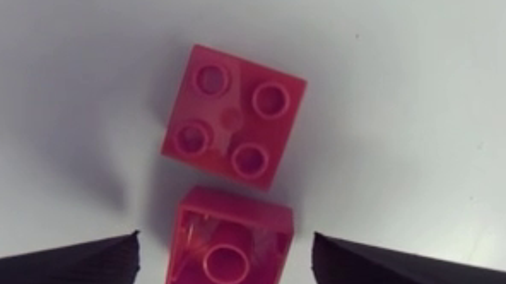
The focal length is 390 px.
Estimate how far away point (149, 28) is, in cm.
11.9
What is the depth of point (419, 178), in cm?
11.5
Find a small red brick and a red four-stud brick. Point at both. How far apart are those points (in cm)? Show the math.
Small red brick: pixel (231, 252), depth ≈ 11.0 cm
Red four-stud brick: pixel (233, 113), depth ≈ 10.1 cm
Offset in the image plane ≈ 3.9 cm
Depth offset = 11.0 − 10.1 = 0.9 cm
Straight-line distance = √(offset in the image plane² + depth offset²) = √(3.9² + 0.9²) = 4.0 cm
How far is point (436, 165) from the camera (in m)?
0.113
